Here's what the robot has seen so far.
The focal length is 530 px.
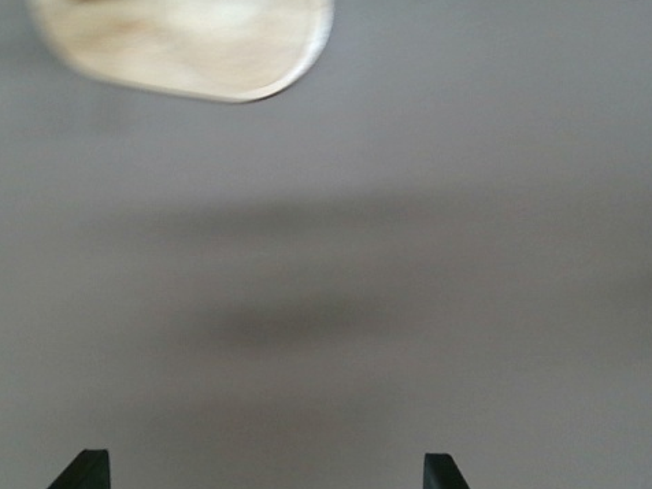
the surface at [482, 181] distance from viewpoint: 0.451 m
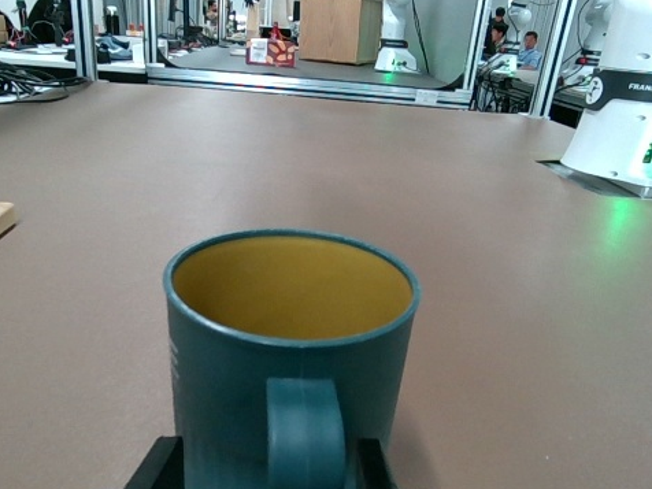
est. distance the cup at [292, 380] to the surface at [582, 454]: 0.176 m
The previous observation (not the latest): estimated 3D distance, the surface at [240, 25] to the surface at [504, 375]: 0.380 m
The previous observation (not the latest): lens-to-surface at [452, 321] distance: 0.479 m
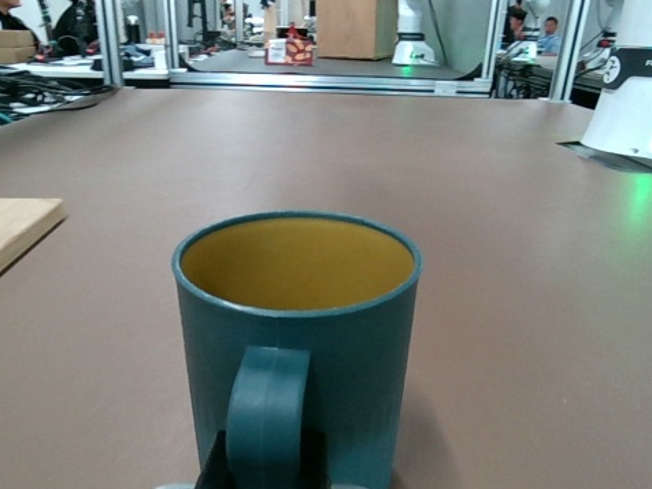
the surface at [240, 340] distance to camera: 0.144 m
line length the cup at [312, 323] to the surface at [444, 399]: 0.141 m
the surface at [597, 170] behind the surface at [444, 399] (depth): 0.464 m
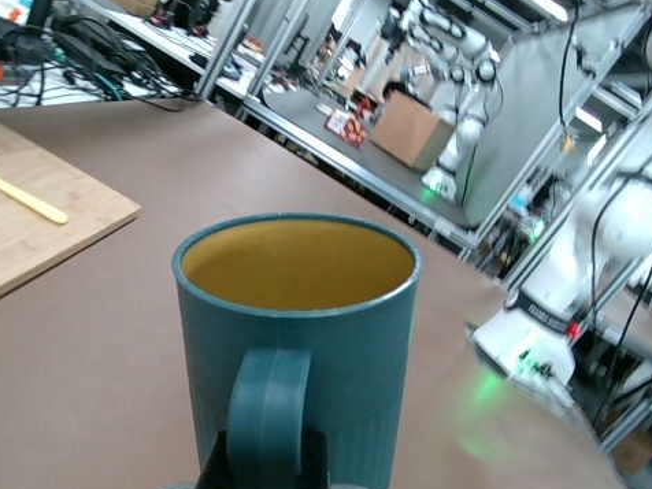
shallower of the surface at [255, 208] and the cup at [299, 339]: The cup at [299, 339]
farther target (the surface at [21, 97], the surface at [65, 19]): The surface at [65, 19]
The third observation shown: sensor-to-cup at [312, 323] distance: 0.141 m
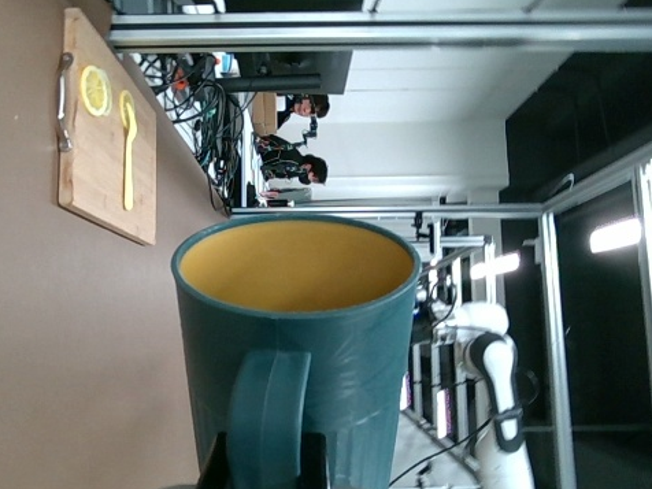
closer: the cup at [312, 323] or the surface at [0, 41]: The cup at [312, 323]
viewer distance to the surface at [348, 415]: 0.151 m
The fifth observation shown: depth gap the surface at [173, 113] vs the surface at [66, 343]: 0.543 m
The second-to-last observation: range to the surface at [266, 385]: 0.124 m
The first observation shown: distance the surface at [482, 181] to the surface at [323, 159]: 0.134 m
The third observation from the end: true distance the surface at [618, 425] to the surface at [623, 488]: 0.041 m
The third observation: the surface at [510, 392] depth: 0.264 m
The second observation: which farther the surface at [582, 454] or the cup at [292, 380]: The surface at [582, 454]
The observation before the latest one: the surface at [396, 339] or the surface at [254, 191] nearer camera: The surface at [396, 339]
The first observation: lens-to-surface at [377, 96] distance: 0.428 m
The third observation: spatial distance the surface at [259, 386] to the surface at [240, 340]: 0.020 m
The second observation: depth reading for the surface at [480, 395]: 0.276 m
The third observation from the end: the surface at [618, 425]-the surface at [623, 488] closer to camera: The surface at [623, 488]
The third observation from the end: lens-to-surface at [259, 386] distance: 0.127 m
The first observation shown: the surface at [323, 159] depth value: 0.437 m
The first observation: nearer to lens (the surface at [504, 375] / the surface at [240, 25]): The surface at [240, 25]
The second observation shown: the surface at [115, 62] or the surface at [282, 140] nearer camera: The surface at [282, 140]
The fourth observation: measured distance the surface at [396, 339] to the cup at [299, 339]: 0.032 m
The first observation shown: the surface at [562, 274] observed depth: 0.476 m
